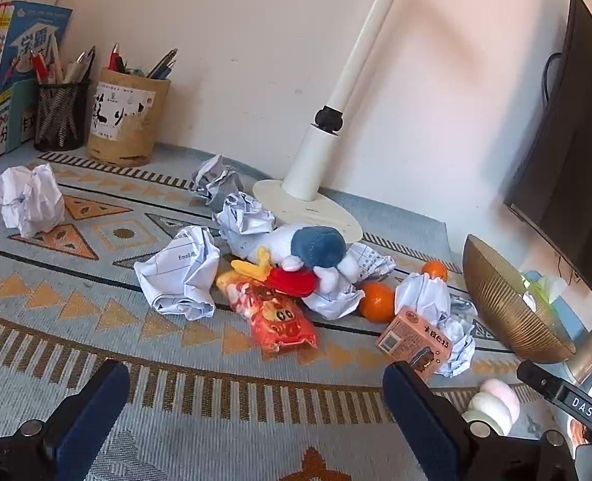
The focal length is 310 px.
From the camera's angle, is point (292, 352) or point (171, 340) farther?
point (292, 352)

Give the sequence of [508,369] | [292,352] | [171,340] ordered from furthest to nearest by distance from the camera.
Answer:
[508,369] → [292,352] → [171,340]

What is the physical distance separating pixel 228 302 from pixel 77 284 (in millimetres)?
112

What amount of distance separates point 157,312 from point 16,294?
0.101 metres

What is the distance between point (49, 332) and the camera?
13.2 centimetres

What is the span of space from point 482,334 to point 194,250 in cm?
38.7

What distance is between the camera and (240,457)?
12.7cm

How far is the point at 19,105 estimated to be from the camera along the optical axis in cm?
26.3

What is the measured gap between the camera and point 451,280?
46.9cm

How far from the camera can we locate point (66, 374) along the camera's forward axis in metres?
0.118

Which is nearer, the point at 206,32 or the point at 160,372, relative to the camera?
the point at 160,372

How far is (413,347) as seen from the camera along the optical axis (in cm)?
22.7

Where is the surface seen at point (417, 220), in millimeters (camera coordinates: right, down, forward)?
(234, -41, 565)

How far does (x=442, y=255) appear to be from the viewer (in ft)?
1.801

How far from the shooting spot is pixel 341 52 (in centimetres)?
40.0

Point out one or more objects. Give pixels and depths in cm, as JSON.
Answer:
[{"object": "glossy red snack packet", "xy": [278, 318], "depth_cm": 19.2}, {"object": "small orange carton", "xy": [414, 341], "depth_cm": 22.6}, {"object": "woven cloth", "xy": [207, 442], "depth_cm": 12.7}, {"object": "white lamp", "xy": [333, 123], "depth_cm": 38.9}, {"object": "soft plush duck", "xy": [303, 252], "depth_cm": 21.4}]

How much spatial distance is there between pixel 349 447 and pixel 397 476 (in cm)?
4.1

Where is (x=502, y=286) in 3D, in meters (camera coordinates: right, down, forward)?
(0.257, 0.047, 0.319)
